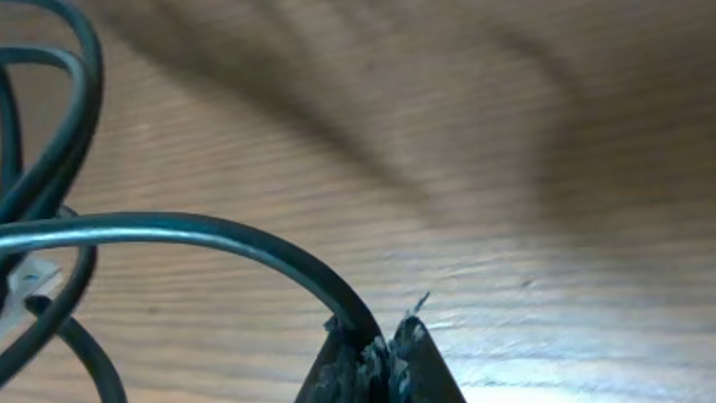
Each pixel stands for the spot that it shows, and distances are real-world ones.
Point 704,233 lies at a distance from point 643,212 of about 1.7 cm.
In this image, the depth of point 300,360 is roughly 20.6 cm.
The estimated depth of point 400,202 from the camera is 19.5 cm.
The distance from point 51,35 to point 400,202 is 19.3 cm.
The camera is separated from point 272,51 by 21.8 cm.
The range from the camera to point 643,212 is 16.5 cm.
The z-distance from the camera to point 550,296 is 17.4 cm.
